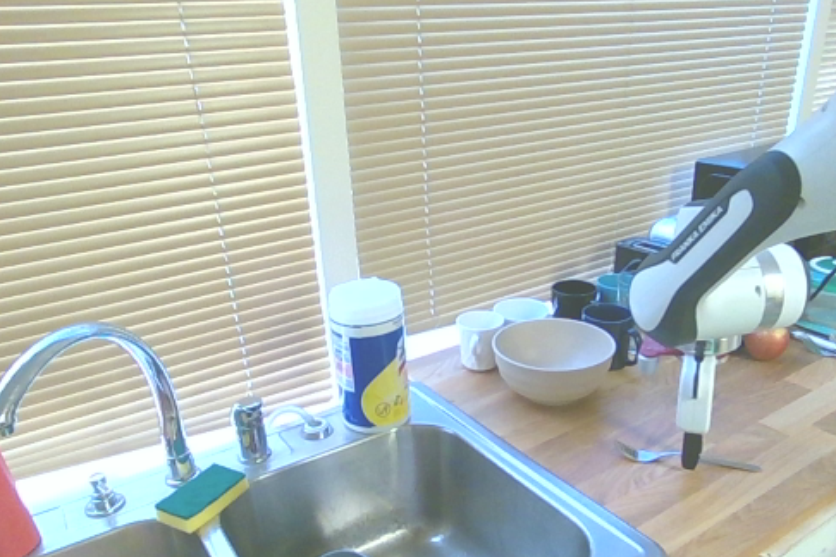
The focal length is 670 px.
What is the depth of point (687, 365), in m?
0.777
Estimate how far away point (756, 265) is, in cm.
67.0
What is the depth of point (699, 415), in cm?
76.4
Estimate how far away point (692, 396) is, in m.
0.760
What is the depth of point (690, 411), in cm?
76.7
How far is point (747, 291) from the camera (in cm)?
66.3
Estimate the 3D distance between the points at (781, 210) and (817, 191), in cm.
2.7
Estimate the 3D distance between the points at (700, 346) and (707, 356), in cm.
2.1
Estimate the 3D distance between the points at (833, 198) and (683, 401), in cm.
32.0
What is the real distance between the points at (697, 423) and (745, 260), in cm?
25.5
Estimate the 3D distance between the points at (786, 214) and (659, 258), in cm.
15.0
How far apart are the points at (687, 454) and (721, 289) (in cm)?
28.6
